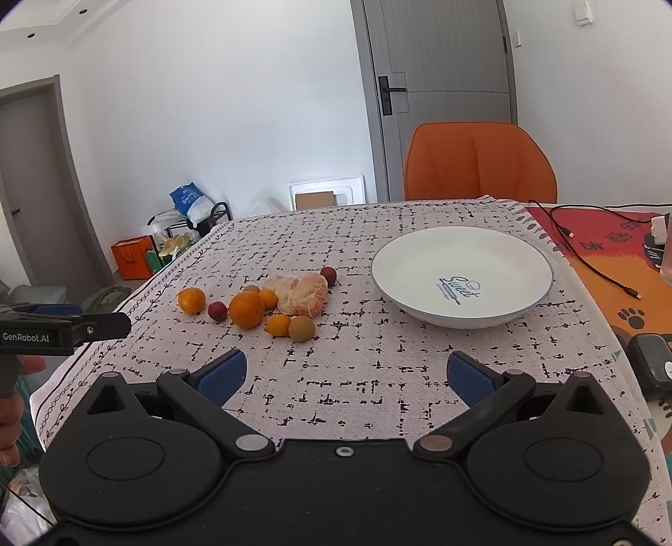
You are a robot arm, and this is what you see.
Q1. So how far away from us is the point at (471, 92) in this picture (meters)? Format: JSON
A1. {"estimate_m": 1.44}

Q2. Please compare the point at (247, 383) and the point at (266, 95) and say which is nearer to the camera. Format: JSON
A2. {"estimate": "point at (247, 383)"}

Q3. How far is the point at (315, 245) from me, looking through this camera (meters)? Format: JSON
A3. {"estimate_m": 0.50}

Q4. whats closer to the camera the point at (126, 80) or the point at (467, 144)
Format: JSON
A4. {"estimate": "point at (467, 144)"}

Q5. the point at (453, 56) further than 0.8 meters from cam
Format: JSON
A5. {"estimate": true}

